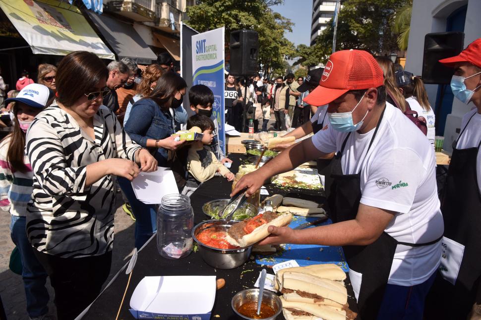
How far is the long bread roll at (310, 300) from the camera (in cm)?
154.8
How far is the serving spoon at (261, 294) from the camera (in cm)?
146.4
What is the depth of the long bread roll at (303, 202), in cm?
277.5
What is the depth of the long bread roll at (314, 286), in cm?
159.2
